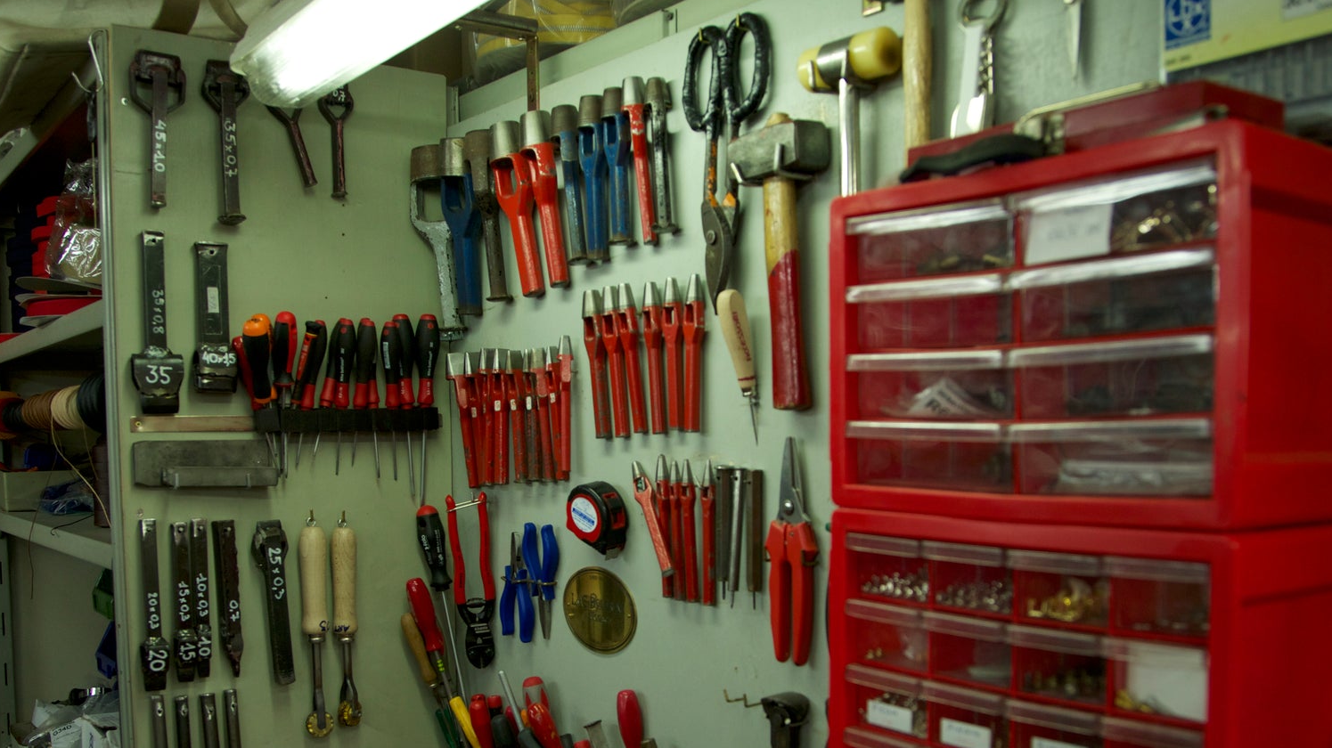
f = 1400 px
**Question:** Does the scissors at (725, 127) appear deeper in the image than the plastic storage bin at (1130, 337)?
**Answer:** Yes.

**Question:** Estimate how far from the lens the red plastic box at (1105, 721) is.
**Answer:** The depth is 0.9 m.

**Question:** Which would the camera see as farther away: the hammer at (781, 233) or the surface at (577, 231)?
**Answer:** My answer is the surface at (577, 231).

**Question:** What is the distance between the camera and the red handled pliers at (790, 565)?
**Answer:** It's roughly 1.2 m from the lens.

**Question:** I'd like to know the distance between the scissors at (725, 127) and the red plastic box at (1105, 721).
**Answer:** 0.7 m or so.

